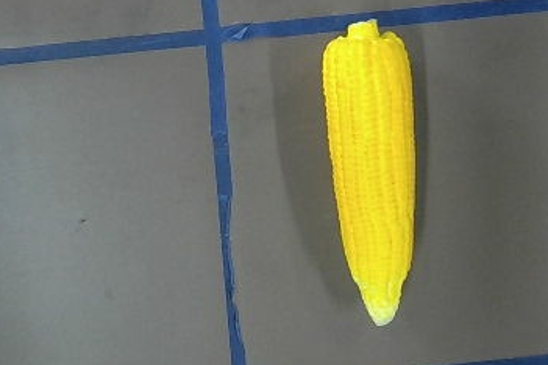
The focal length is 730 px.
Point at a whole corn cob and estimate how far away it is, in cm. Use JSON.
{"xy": [366, 63], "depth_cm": 41.0}
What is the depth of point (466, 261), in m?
0.478
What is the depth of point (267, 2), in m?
0.448
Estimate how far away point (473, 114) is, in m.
0.462
